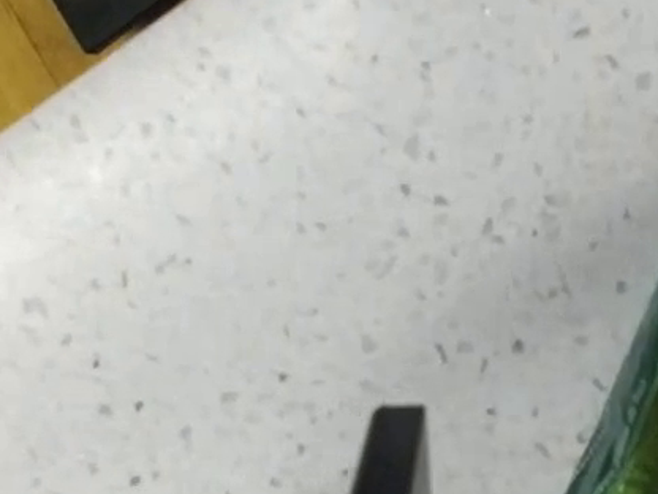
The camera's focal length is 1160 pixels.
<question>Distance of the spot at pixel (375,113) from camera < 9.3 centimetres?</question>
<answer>no</answer>
